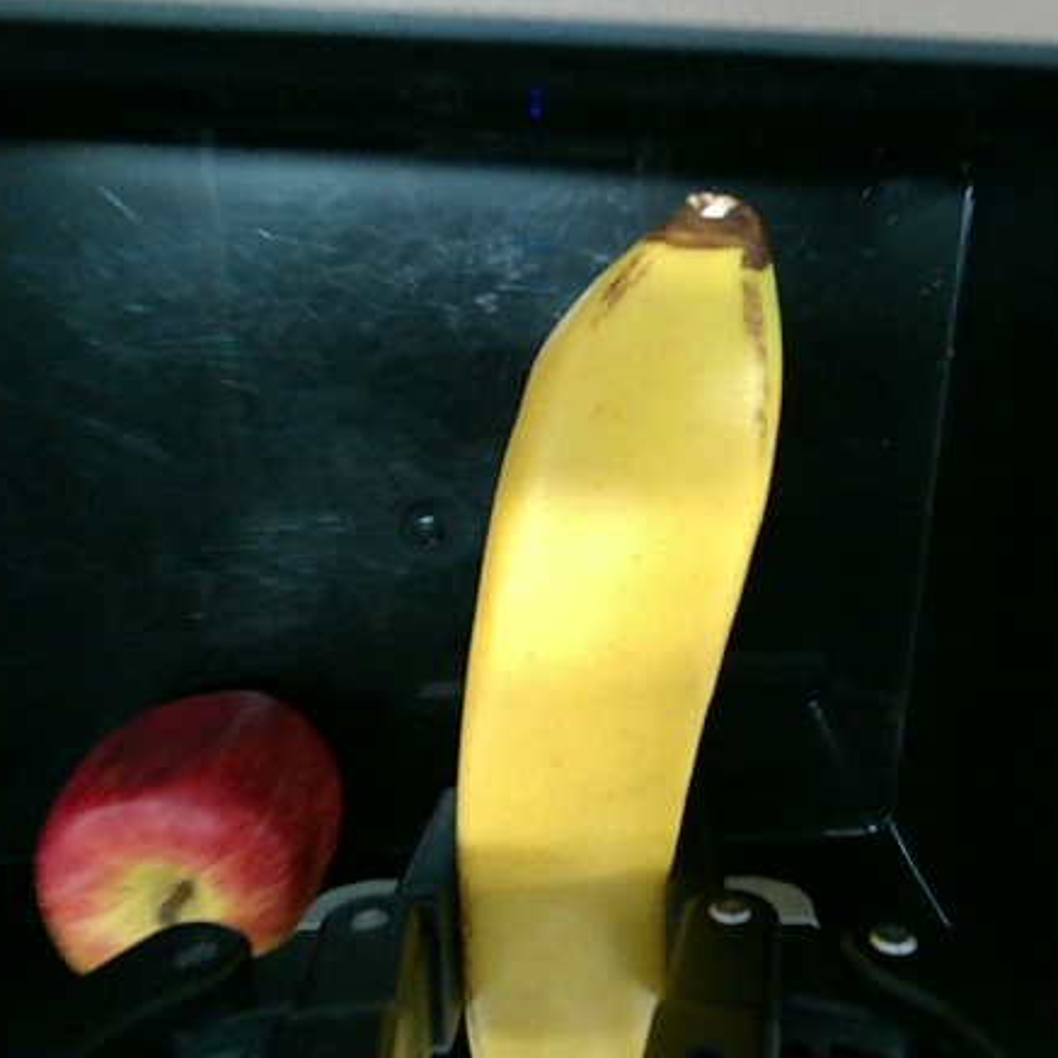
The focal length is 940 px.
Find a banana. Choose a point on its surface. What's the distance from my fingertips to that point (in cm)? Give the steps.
Where the fingertips would meet: at (575, 842), depth ≈ 16.4 cm
Banana: at (618, 623), depth ≈ 12.0 cm
Ahead = object depth − fingertip depth = 12.0 − 16.4 = -4.4 cm
Right of the fingertips ≈ 0.8 cm
Down from the fingertips ≈ -4.5 cm
Total distance = √(ahead² + right² + down²) = √((-4.4)² + 0.8² + (-4.5)²) = 6.3 cm
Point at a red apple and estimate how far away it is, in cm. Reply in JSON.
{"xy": [180, 829], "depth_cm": 22.4}
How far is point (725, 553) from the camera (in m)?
0.116
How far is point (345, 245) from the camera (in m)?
0.248
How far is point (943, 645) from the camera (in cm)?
28.5
